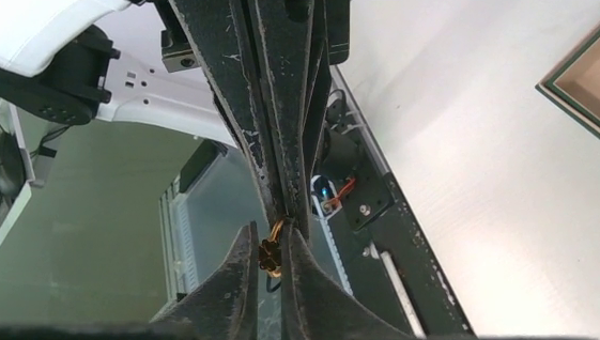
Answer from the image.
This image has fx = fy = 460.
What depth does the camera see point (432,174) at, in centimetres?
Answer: Roughly 53.9 centimetres
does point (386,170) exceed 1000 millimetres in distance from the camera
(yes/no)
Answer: No
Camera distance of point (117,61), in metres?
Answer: Roughly 0.453 metres
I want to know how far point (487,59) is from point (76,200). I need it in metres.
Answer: Roughly 1.284 metres
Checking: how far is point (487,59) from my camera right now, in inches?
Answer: Roughly 20.6 inches
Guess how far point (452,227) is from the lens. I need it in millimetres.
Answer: Roughly 502 millimetres
